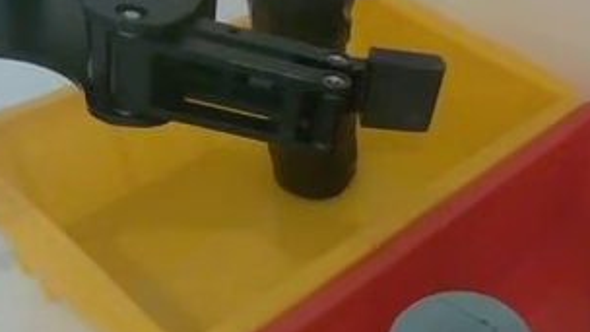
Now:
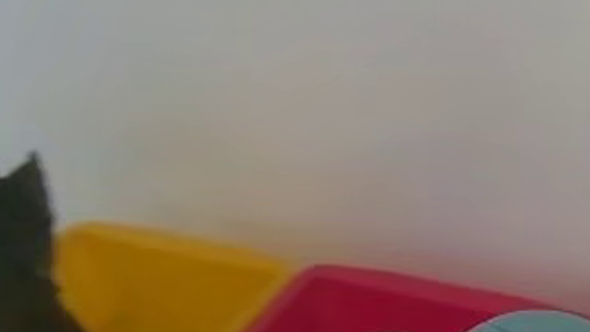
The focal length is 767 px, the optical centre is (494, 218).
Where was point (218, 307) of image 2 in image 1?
[473, 112]
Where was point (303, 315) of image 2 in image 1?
[583, 148]
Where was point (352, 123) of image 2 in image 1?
out of view
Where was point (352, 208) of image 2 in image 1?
out of view
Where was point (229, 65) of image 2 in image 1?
out of view
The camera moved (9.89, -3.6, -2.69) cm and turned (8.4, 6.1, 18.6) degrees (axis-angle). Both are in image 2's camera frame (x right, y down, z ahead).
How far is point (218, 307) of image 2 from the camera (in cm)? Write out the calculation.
Match in image 1: (473, 112)
Lens distortion: small
Without the rotation = (473, 112) rotated by (-8.4, -6.1, -18.6) degrees = (378, 248)
Parallax in x = 378 - 218 = 160 px
Pixels from centre = 378 - 494 = -116 px
Depth = (focal length · move right - pixels from centre · move ahead) / parallax = (767 · 9.89 - (-116) · (-2.69)) / 160 = (7585.63 - 312.04) / 160 = 7273.59 / 160 = 45.5 cm
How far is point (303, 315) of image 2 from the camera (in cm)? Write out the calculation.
Match in image 1: (583, 148)
Lens distortion: small
Without the rotation = (583, 148) rotated by (-8.4, -6.1, -18.6) degrees = (493, 248)
Parallax in x = 493 - 303 = 190 px
Pixels from centre = 493 - 494 = -1 px
Depth = (focal length · move right - pixels from centre · move ahead) / parallax = (767 · 9.89 - (-1) · (-2.69)) / 190 = (7585.63 - 2.69) / 190 = 7582.94 / 190 = 39.9 cm
